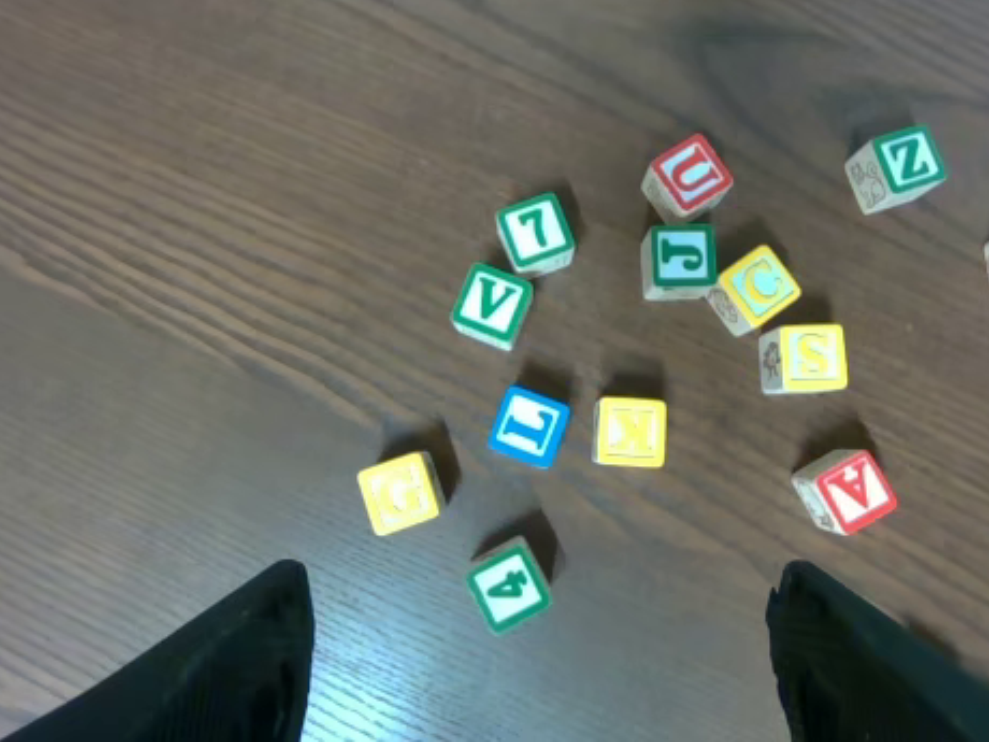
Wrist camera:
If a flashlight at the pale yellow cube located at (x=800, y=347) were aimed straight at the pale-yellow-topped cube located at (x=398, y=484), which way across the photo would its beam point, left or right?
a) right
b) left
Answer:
b
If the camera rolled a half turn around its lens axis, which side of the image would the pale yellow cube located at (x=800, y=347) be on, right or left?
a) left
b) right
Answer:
a
